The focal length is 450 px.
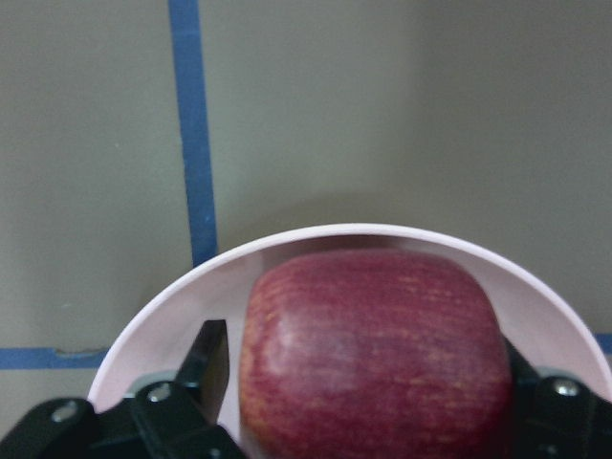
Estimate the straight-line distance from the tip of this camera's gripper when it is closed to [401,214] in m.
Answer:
0.049

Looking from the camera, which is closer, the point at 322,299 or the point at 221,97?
the point at 322,299

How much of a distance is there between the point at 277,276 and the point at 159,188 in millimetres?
69

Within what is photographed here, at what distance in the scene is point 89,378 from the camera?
18.3cm

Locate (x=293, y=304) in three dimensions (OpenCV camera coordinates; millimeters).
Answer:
(-5, 19, 109)

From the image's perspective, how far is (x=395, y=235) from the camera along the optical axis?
0.137m

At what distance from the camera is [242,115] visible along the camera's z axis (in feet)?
0.510

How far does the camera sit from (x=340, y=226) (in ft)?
0.447

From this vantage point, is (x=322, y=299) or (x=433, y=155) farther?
(x=433, y=155)

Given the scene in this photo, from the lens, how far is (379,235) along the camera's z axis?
137 mm

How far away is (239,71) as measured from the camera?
15.2 centimetres

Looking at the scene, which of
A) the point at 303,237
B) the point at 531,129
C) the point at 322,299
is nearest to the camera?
the point at 322,299

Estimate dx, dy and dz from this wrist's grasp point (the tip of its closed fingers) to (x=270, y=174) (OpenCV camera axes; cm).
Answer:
(-2.7, -5.8, 0.2)

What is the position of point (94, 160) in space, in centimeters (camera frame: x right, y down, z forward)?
(-7.8, -2.4, 15.9)

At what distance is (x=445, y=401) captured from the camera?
0.096 m

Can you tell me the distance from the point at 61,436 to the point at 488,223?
146 mm

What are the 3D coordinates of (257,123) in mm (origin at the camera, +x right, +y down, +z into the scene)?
(-20, -36, 156)

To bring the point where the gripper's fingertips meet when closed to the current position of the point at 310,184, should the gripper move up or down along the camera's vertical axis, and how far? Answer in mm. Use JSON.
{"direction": "up", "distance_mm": 54}

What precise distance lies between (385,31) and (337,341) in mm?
105

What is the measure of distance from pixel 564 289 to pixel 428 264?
0.088 metres

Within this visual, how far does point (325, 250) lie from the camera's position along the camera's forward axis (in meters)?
0.145

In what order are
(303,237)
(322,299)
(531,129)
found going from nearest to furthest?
(322,299), (303,237), (531,129)

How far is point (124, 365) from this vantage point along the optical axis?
0.154 meters

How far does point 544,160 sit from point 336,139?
0.248ft

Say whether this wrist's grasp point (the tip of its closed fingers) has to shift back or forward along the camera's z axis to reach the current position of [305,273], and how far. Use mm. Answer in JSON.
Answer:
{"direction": "back", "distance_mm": 43}

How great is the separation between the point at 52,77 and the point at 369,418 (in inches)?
5.80
